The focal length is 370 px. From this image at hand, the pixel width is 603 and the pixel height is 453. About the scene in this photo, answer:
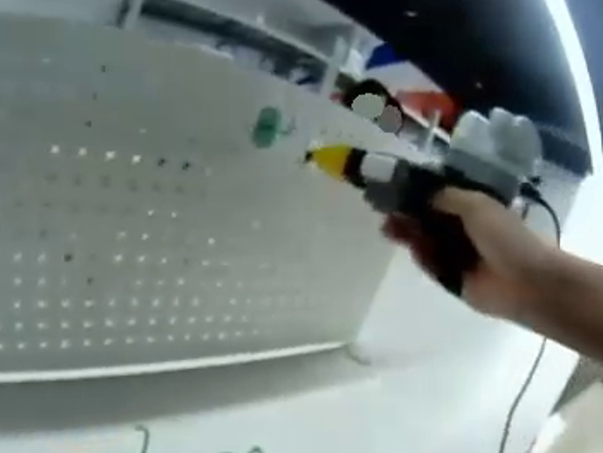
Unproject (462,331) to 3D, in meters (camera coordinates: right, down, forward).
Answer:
(0.477, 0.283, 0.967)

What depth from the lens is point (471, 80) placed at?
3.902m

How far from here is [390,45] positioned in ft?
12.410

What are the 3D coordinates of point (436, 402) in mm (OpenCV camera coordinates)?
(246, 293, 558)

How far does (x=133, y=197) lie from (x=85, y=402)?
228mm

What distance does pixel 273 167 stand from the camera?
0.410m

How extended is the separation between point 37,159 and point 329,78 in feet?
8.768

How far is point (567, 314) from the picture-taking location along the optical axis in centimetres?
18.3

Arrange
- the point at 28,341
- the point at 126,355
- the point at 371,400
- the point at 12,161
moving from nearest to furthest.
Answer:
the point at 12,161 < the point at 28,341 < the point at 126,355 < the point at 371,400

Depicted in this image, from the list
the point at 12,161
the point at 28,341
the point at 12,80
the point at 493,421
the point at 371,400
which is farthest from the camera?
the point at 493,421

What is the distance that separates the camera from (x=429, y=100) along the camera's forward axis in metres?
4.360

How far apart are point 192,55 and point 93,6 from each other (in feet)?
8.552

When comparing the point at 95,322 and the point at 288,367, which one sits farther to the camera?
the point at 288,367

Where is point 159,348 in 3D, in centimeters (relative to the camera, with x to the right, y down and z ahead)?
(-17.2, 14.4, 40.1)

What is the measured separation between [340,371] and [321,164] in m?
0.369

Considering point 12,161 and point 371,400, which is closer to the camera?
point 12,161

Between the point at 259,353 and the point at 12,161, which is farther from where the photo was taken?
the point at 259,353

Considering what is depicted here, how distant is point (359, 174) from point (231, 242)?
0.177 m

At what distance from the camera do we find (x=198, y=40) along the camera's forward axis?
2.531 meters

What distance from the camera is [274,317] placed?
50.3 centimetres

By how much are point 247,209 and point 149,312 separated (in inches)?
6.31

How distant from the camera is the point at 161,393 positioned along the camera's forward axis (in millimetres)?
374

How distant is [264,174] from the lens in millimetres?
407
